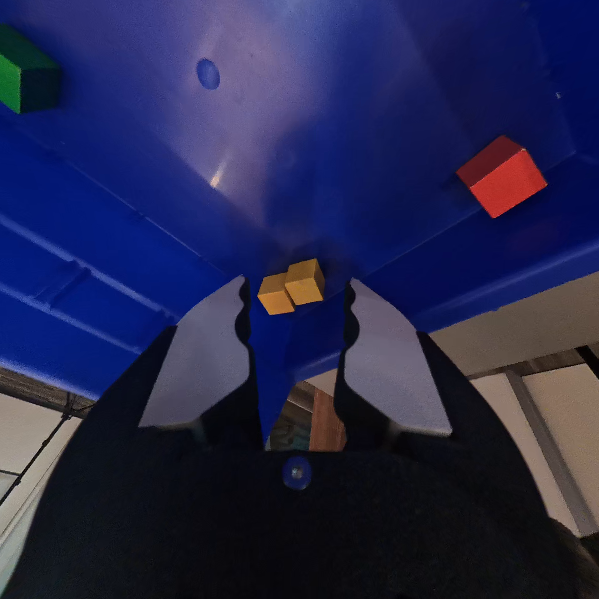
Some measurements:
Is the source bin at <97, 259> or is the red cube at <505, 181> the farther one from the camera?
=> The source bin lies farther out.
Is the green cube at <22, 77> or is the spot at pixel <96, 581> the farther one from the camera?
=> The green cube at <22, 77> lies farther out.
Is the spot at pixel <42, 178> or is the spot at pixel <546, 453> the farther one from the camera?
=> The spot at pixel <546, 453> lies farther out.
Is the spot at pixel <204, 309> or is the spot at pixel <131, 209> the farther one from the camera?
=> The spot at pixel <131, 209> lies farther out.
Is the spot at pixel <176, 134> or is the spot at pixel <550, 114> the farther one from the camera?
=> The spot at pixel <176, 134> lies farther out.
What is the true 3D distance from the red cube at <505, 181> to the green cube at <22, 77>? Report lengths in centimetres.
=> approx 19.6 centimeters
